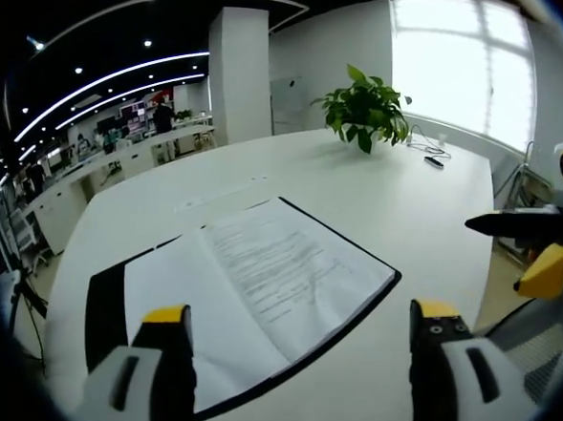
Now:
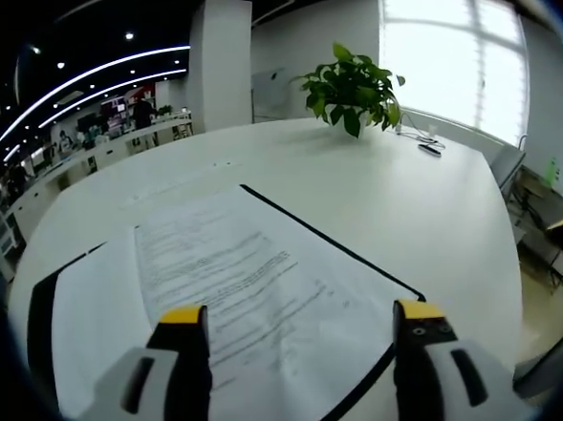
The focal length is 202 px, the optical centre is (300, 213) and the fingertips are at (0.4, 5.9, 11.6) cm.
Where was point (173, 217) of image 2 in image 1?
[233, 221]
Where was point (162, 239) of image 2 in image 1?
[231, 236]
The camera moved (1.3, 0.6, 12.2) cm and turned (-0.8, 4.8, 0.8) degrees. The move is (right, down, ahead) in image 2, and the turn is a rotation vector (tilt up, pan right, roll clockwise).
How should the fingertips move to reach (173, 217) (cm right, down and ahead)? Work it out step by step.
Match in image 1: (233, 221)
Lens distortion: too large to triangulate
Depth by eye ≈ 23.4 cm
Right of the camera ≈ -17.2 cm
Down from the camera ≈ 0.5 cm
From the fingertips = (right, down, depth) − fingertips = (-17.2, 0.5, 23.4) − (0.4, 5.9, 11.6) = (-17.6, -5.4, 11.8) cm
Between the fingers? no
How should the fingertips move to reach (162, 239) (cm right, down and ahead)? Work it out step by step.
Match in image 1: (231, 236)
Lens distortion: too large to triangulate
Depth by eye ≈ 19.6 cm
Right of the camera ≈ -16.2 cm
Down from the camera ≈ 3.0 cm
From the fingertips = (right, down, depth) − fingertips = (-16.2, 3.0, 19.6) − (0.4, 5.9, 11.6) = (-16.6, -2.9, 8.0) cm
Between the fingers? no
